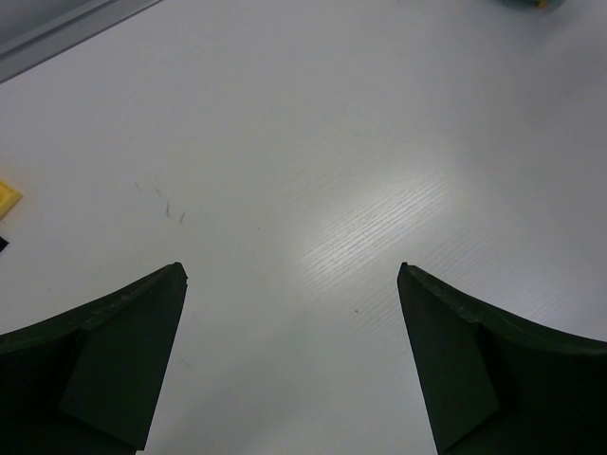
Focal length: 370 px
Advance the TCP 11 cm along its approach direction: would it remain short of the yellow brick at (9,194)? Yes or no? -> yes
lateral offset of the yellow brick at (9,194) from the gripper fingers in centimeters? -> left by 28.4 cm
